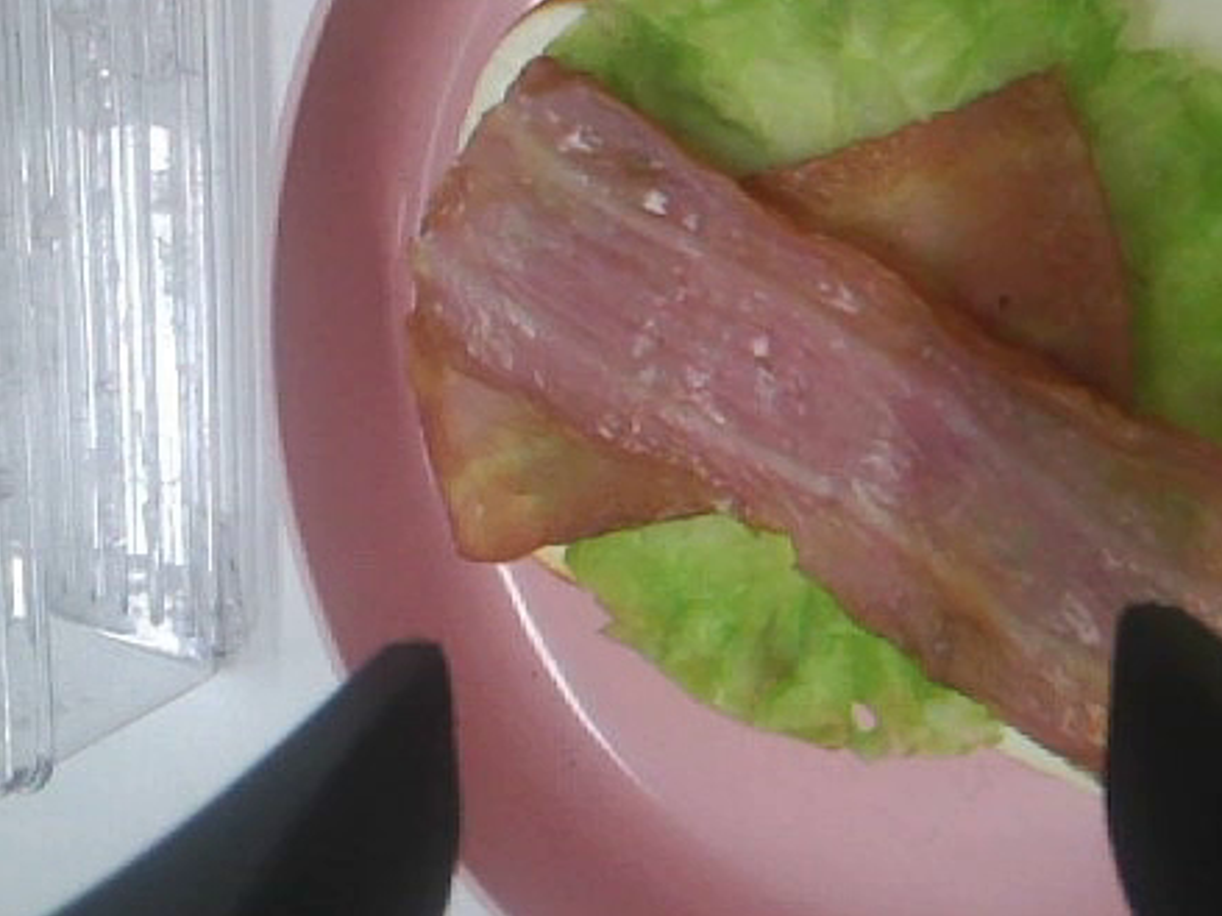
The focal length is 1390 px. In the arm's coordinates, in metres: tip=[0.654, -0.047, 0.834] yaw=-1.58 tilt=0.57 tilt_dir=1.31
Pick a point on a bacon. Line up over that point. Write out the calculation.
Bacon: at (972, 505)
Spot straight below the gripper: (995, 528)
Gap right in the image ≈ -0.003 m
Gap up in the image ≈ 0.002 m
Image right, in the arm's axes = (cos(yaw), sin(yaw)) = (cos(-1.58), sin(-1.58)) = (-0.009, -1.000)
Image up, in the arm's axes = (-sin(yaw), cos(yaw)) = (1.000, -0.009)
Move = gap right × image right + gap up × image up = -0.003 × (-0.009, -1.000) + 0.002 × (1.000, -0.009) = (0.002, 0.003) m
Goal = tip + move = (0.654, -0.047) + (0.002, 0.003) = (0.656, -0.044) m
Distance to move = √(0.002² + 0.003²) = 0.004 m
Lined up to begin with (within 0.02 m)? 0.004 < 0.02, so yes
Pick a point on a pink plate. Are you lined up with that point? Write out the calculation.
Pink plate: at (789, 909)
Spot straight below the gripper: (995, 528)
Gap right in the image ≈ -0.039 m
Gap up in the image ≈ -0.079 m
Image right, in the arm's axes = (cos(yaw), sin(yaw)) = (cos(-1.58), sin(-1.58)) = (-0.009, -1.000)
Image up, in the arm's axes = (-sin(yaw), cos(yaw)) = (1.000, -0.009)
Move = gap right × image right + gap up × image up = -0.039 × (-0.009, -1.000) + (-0.079) × (1.000, -0.009) = (-0.079, 0.040) m
Goal = tip + move = (0.654, -0.047) + (-0.079, 0.040) = (0.575, -0.007) m
Distance to move = √((-0.079)² + 0.040²) = 0.089 m
Lined up (within 0.02 m)? 0.089 ≥ 0.02, so no
